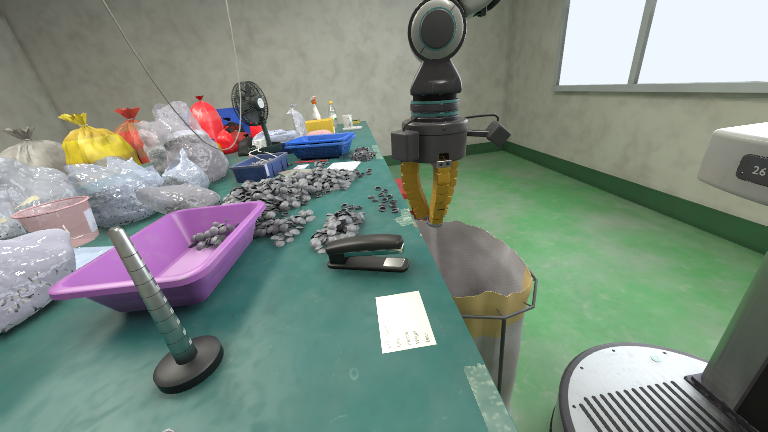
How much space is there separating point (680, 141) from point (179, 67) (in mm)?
4685

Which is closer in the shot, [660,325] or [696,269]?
[660,325]

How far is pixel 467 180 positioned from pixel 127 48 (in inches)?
159.17

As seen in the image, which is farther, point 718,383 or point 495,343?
point 718,383

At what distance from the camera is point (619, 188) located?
2320 mm

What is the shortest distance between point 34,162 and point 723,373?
3271mm

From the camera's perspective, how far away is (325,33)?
3.304 meters

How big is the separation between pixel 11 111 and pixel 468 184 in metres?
4.733

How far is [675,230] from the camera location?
1.814 m

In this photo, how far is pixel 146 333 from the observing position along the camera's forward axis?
1.359 ft

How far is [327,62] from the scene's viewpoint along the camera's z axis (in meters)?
3.425

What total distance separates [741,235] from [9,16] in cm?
642.4

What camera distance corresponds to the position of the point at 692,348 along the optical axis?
1089 millimetres

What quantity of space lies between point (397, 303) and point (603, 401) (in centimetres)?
71.6

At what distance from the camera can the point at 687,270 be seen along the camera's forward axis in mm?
1475

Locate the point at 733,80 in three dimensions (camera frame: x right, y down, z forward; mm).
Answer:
(1895, -735, 1542)

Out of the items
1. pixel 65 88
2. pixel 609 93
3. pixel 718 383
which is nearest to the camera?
pixel 718 383

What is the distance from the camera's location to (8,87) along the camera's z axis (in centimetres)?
289.4

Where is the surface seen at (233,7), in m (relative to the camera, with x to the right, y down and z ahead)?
(-1.649, -2.285, 3.116)

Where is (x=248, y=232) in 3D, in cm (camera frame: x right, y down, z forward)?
(-28.7, 3.5, 60.2)

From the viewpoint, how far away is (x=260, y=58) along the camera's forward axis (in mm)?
3334

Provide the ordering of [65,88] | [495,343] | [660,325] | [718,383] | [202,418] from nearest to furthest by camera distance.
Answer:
[202,418] → [495,343] → [718,383] → [660,325] → [65,88]

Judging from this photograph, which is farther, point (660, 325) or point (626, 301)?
point (626, 301)
